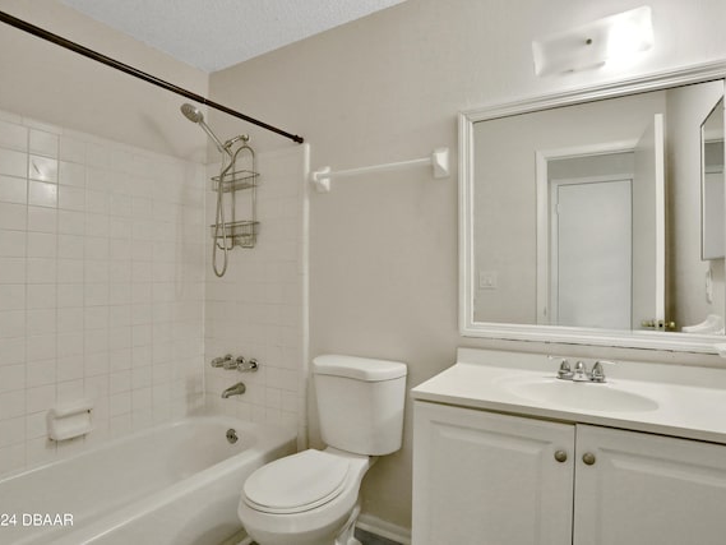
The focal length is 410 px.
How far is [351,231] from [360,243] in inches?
3.0

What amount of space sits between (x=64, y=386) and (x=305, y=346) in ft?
3.53

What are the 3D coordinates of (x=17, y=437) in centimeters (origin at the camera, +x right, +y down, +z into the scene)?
(-142, 68, 175)

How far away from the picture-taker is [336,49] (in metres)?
2.05

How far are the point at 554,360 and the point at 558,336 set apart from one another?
0.09 metres

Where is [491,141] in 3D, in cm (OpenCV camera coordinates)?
(53, -54, 166)

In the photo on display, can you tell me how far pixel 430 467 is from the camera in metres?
1.27

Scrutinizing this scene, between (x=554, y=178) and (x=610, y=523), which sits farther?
(x=554, y=178)

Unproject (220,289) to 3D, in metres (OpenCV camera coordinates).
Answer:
(-0.84, 0.10, 2.46)

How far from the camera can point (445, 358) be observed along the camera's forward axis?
5.70 ft

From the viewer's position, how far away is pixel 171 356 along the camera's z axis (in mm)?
2342

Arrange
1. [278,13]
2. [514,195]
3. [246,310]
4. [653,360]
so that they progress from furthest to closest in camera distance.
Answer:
[246,310] → [278,13] → [514,195] → [653,360]

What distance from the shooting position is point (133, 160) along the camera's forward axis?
2.17 meters

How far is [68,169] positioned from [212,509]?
1.61 m

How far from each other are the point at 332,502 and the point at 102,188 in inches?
70.3

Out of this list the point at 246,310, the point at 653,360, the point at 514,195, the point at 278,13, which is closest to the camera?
the point at 653,360

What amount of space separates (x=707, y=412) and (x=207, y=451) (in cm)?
223

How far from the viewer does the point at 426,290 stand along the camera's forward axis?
1.78 m

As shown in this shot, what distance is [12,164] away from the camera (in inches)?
68.3

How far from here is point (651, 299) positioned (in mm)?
1393

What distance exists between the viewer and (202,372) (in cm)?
251

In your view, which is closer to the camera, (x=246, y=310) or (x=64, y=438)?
(x=64, y=438)

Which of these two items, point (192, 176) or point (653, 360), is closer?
point (653, 360)
